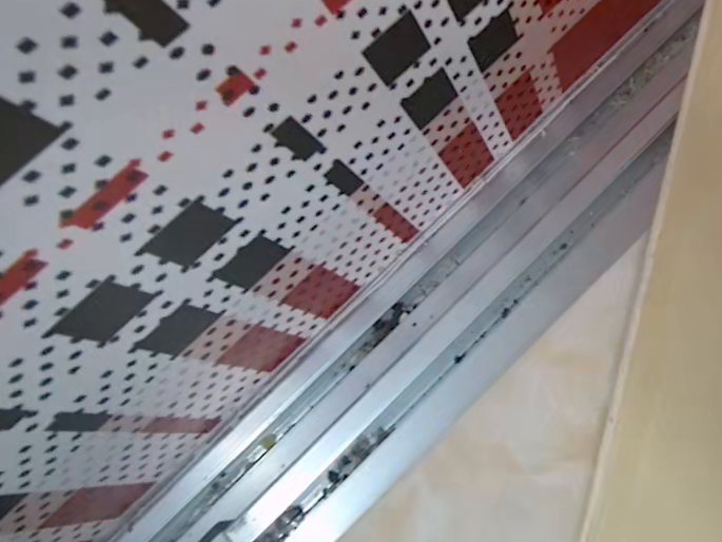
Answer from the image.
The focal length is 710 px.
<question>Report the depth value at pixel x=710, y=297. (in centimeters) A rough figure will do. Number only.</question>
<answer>23</answer>
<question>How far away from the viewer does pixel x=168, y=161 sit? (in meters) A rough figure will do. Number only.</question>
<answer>0.21</answer>
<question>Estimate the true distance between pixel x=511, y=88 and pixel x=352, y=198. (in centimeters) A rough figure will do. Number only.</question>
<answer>8</answer>
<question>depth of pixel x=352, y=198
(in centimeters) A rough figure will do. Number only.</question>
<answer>28</answer>
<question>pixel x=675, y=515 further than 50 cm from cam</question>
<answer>no</answer>
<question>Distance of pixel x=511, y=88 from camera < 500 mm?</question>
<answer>yes</answer>
